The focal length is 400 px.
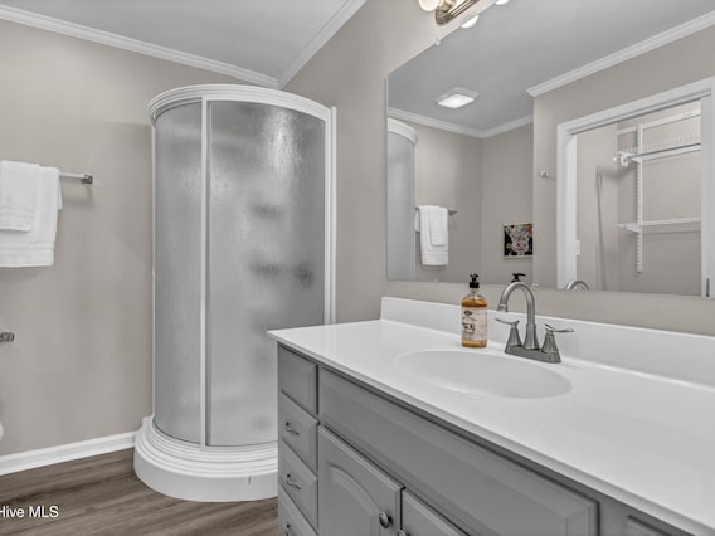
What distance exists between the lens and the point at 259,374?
201 cm

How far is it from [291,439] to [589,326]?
946mm

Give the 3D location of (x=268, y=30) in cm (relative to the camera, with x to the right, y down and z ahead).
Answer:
(-50, -134, 226)

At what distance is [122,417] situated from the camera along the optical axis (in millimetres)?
2381

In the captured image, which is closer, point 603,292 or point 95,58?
point 603,292

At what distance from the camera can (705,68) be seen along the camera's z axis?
0.90 metres

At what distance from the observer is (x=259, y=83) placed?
2.83 meters

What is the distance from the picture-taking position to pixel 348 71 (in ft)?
6.84

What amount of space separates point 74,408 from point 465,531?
2.40 m

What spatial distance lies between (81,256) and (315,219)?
1.36 meters

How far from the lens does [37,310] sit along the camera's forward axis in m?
2.15

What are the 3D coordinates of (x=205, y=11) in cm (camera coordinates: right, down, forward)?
(-79, -134, 209)

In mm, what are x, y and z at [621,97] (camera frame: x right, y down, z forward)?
(667, -432, 1037)

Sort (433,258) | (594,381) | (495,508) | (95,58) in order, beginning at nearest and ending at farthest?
(495,508) < (594,381) < (433,258) < (95,58)

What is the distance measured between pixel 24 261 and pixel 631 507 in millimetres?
2502

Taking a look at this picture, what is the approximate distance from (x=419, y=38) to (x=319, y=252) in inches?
43.3

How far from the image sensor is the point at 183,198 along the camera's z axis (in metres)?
1.98

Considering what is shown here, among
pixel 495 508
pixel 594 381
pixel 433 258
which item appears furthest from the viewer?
pixel 433 258

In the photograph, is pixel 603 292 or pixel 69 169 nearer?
pixel 603 292

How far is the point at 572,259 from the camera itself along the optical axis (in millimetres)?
1160

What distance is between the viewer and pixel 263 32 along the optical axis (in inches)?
89.5

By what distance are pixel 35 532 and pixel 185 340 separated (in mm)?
933

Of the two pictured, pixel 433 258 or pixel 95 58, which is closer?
pixel 433 258
